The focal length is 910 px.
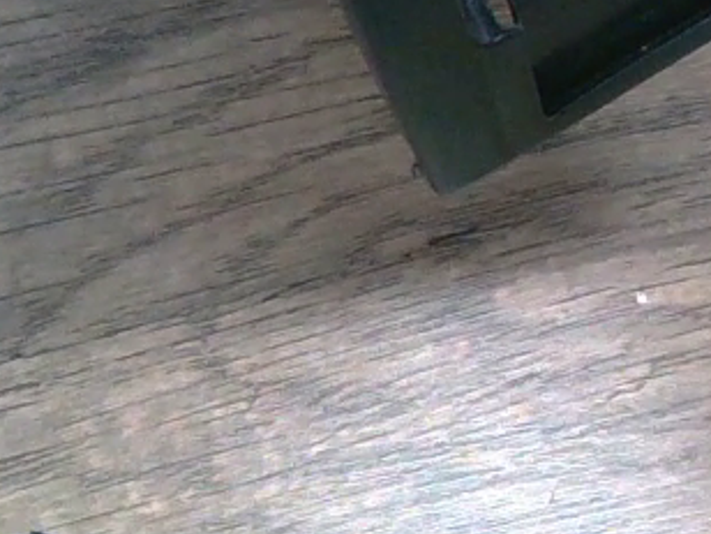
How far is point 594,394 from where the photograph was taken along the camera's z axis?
145 millimetres

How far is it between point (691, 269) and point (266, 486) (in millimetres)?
76

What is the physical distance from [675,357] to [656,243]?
19 mm

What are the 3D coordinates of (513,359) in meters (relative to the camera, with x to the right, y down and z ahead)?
(0.025, 0.015, 0.143)

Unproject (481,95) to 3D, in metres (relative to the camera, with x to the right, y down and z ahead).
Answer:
(0.013, -0.018, 0.094)

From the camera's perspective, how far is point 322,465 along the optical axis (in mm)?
145

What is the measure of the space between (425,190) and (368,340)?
25mm

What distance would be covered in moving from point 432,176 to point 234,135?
4.2 cm

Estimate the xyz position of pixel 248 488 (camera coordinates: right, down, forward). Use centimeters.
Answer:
(-1.6, 3.5, 14.6)

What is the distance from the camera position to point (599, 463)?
5.78 inches

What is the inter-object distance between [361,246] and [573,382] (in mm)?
41

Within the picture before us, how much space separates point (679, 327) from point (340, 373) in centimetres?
5.6

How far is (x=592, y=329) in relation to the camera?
143 mm

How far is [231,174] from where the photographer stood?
13.8cm

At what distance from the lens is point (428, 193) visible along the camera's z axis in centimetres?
13.9

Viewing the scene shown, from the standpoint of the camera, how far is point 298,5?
0.439 ft

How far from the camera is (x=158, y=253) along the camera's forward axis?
0.14 m

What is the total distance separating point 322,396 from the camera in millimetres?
144
